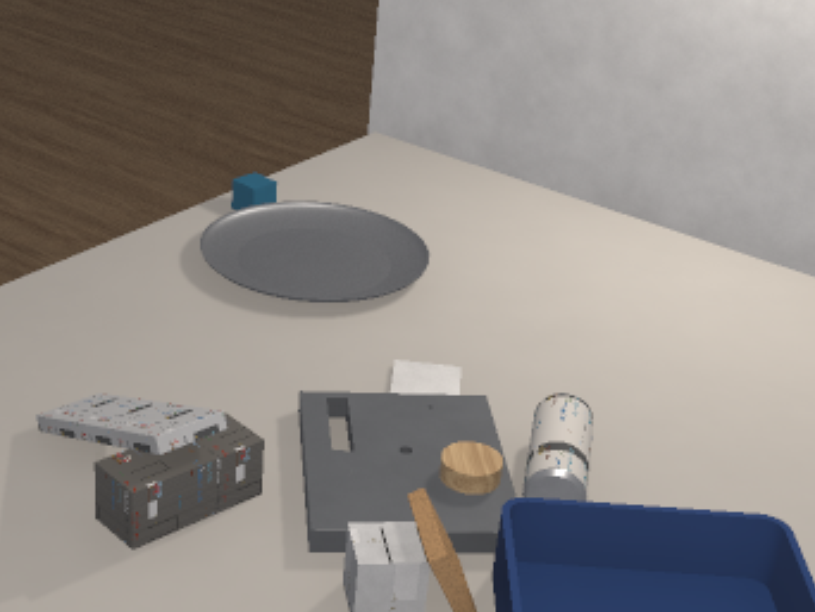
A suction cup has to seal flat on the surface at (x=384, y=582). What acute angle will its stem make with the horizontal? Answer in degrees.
0
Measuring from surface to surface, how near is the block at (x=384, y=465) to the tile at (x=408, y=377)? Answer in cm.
1.2
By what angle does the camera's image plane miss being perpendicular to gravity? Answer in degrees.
63
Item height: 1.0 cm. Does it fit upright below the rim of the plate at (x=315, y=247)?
yes
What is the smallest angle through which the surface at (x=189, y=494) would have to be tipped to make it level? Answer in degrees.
90
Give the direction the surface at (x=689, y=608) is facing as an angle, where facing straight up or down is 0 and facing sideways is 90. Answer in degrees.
0
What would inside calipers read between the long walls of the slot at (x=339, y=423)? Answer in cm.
1.9
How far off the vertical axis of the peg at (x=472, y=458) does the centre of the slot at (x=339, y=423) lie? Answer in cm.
13.2
